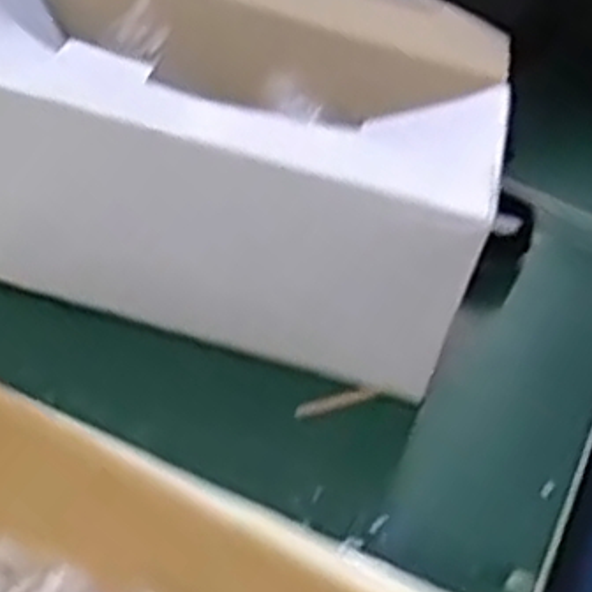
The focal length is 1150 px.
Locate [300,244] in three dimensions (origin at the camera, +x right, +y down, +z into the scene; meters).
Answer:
(0.002, -0.021, 0.459)

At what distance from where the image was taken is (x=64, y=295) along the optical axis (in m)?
0.496

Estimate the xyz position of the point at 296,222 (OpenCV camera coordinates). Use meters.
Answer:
(0.000, -0.029, 0.451)

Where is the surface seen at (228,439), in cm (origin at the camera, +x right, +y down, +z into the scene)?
(-2.7, 5.7, 46.3)

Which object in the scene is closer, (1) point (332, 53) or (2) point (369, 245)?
(2) point (369, 245)

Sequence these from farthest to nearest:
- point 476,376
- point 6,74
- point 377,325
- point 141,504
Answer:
point 476,376 → point 377,325 → point 6,74 → point 141,504

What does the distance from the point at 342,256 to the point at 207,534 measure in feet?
0.461

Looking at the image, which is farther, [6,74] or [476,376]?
[476,376]

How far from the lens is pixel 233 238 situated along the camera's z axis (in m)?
0.465

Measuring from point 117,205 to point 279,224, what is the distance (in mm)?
66

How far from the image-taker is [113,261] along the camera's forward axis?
48.3 cm

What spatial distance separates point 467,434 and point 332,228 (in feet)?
0.394

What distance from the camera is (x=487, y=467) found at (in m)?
0.491

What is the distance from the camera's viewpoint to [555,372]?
528mm

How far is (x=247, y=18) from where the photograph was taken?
20.19 inches

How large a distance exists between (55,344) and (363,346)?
0.420ft

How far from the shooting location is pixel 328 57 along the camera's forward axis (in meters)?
0.518

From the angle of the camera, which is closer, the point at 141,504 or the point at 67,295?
the point at 141,504

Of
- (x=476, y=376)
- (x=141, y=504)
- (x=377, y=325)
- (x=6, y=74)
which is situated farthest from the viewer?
(x=476, y=376)

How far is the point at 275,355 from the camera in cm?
49.8

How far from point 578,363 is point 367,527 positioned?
0.140 meters

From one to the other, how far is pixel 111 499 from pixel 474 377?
0.217 metres

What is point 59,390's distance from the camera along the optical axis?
18.03 inches
